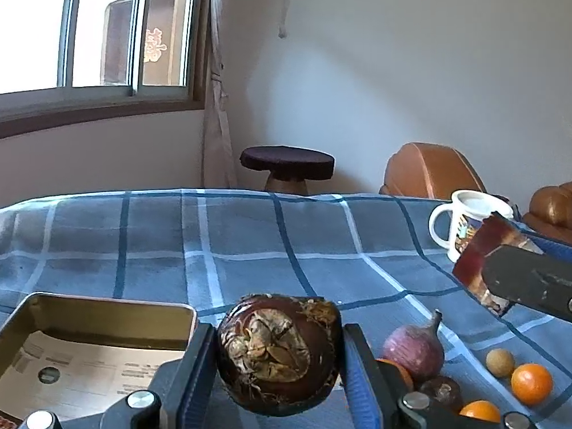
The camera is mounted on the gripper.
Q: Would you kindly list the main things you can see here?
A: I can see a dark brown round item held in a gripper, a metallic tray, a white mug, a purple fig-like item, some small orange and brown round items, a blue plaid cloth, a stool, brown leather seating, a curtain and a window.
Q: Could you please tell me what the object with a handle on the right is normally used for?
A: Holding drinks.
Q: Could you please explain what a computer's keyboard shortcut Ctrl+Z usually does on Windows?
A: It usually undoes the last action.
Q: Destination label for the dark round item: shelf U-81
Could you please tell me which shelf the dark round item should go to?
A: The dark round item should go to shelf U-81.
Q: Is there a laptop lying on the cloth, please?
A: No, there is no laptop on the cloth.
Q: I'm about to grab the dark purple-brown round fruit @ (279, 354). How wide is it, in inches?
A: ~1.5in
